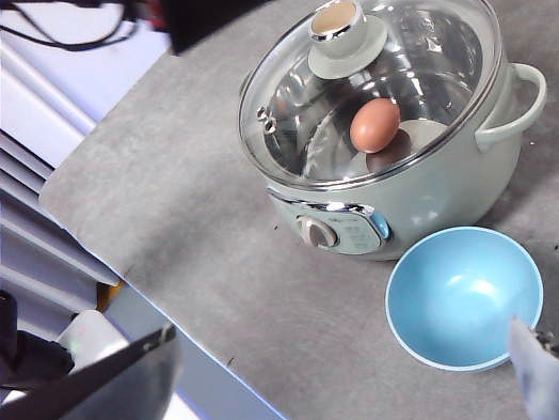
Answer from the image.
> Tell me the sideways distance I'd have to cover to line up with the lid at (434, 65). I need it in cm. Format: JSON Count left as positive.
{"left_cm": -8.3}
> Does the hand have to go higher or lower in its camera image to point at the brown egg at (376, 123)? Format: JSON
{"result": "up"}
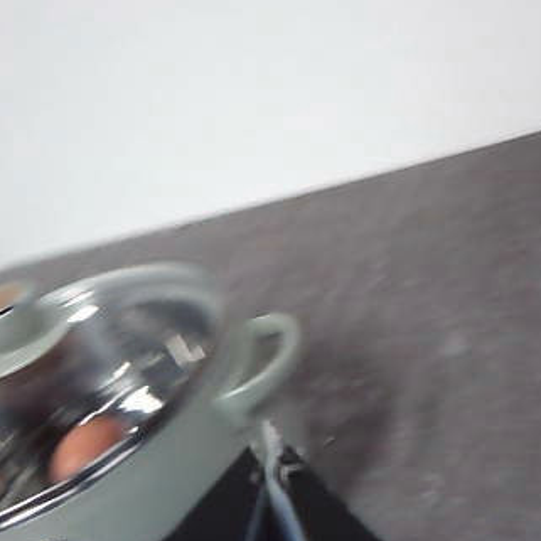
> Tell me the sideways distance I'd have to cover to line up with the brown egg at (100, 432). I need it in cm. Format: JSON Count left as positive.
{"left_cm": 10.6}
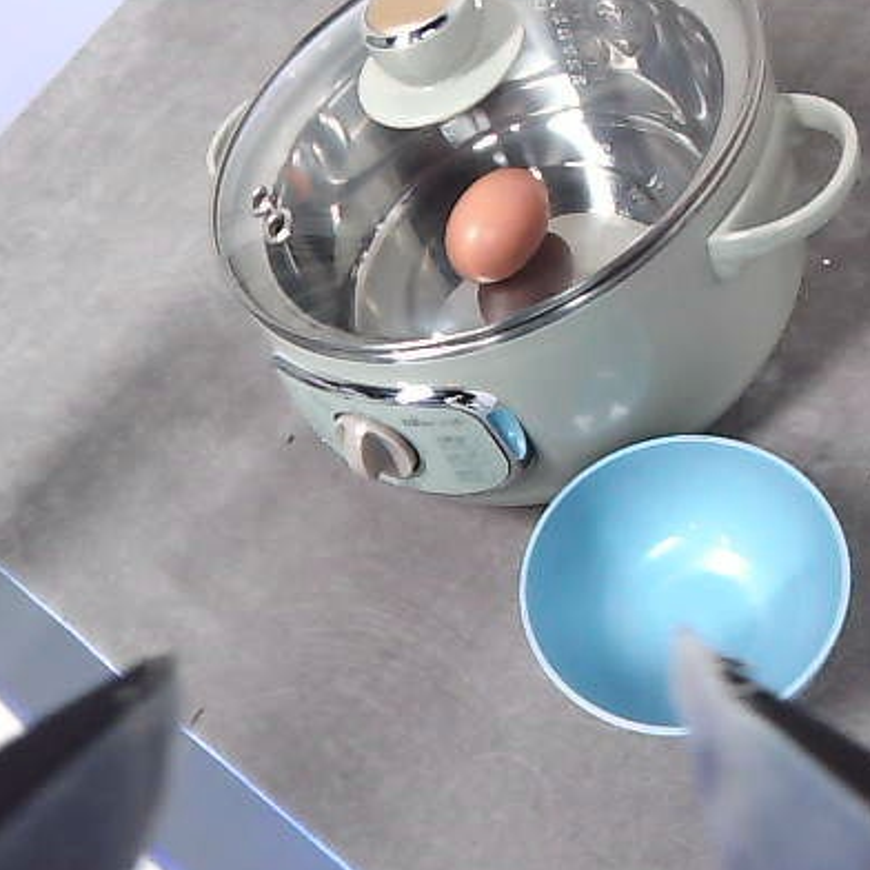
> Tell me the sideways distance I'd have to cover to line up with the lid at (604, 74). I need it in cm. Format: JSON Use signs: + is left.
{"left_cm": -7.7}
